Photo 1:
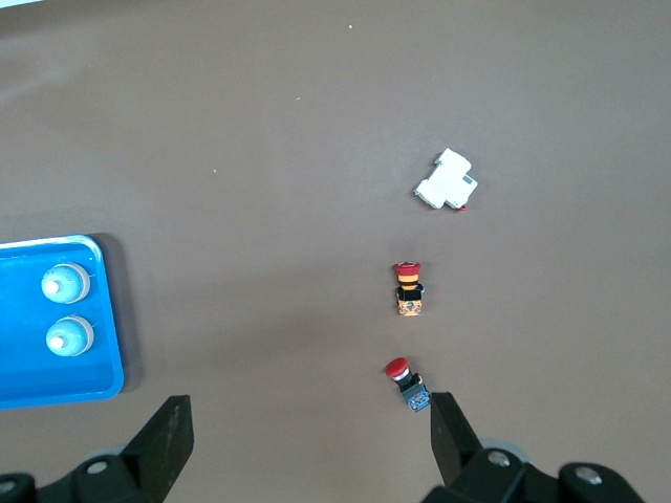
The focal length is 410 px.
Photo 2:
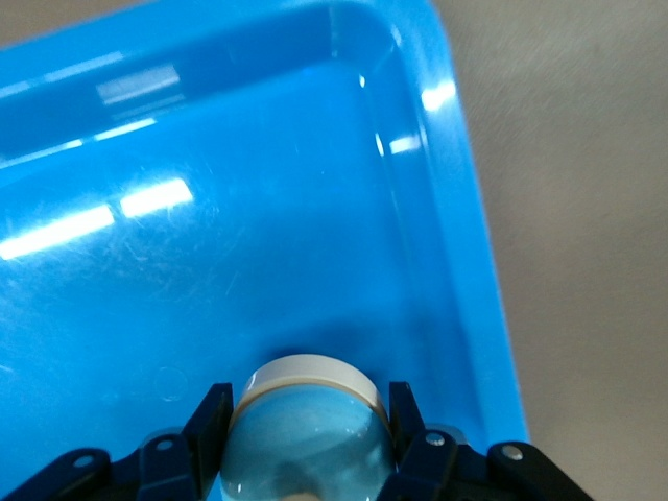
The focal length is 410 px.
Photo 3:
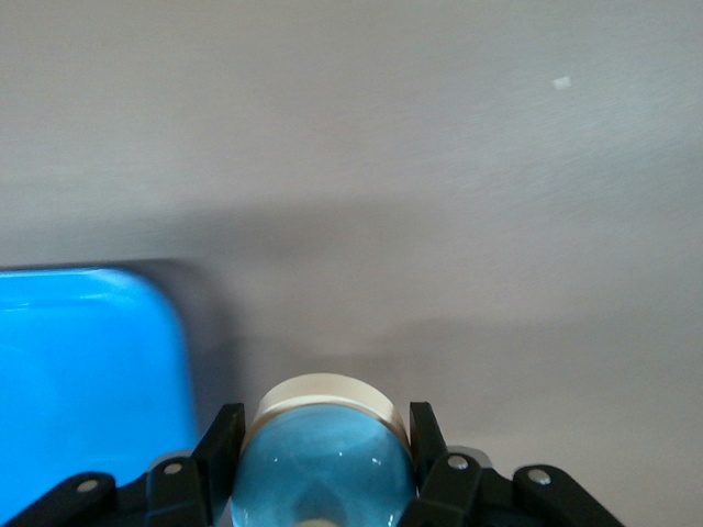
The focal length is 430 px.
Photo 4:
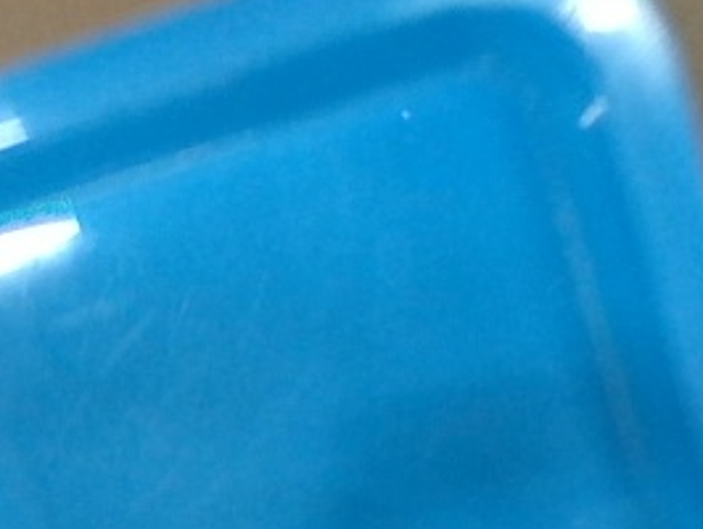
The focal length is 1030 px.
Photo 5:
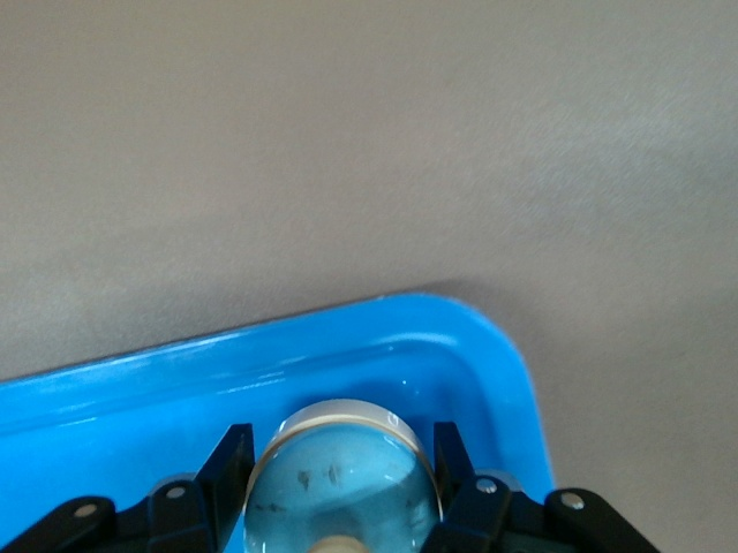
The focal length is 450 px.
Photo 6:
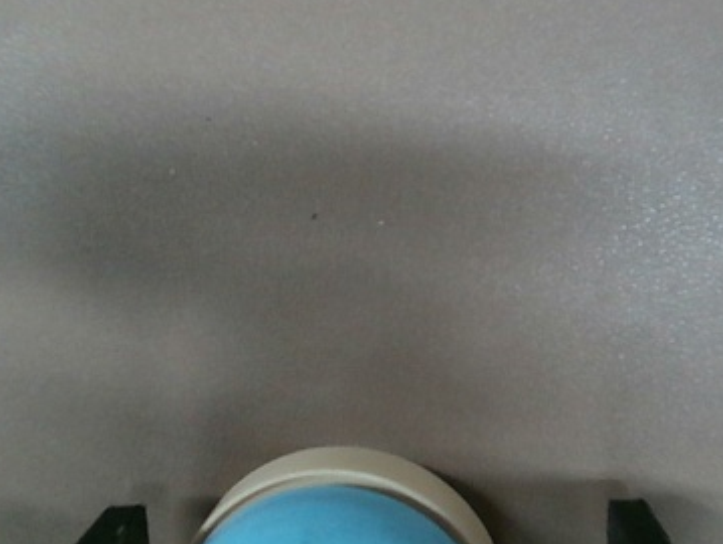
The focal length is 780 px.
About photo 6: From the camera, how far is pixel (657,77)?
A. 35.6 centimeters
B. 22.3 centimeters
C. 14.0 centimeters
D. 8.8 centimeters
C
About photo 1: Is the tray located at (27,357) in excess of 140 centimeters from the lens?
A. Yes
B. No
B
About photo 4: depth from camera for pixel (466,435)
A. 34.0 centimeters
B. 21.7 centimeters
B
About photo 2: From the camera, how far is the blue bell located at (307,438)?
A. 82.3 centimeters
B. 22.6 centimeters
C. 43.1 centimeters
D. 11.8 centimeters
D
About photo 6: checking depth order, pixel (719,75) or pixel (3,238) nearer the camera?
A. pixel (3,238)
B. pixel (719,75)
B
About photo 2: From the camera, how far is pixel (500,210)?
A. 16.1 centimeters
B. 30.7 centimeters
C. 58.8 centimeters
A
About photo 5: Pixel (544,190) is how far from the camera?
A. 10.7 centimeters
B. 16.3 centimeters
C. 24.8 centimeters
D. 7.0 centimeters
B
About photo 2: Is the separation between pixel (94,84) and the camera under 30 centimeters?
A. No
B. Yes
B
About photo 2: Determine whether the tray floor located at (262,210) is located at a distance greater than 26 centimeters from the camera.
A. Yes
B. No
B
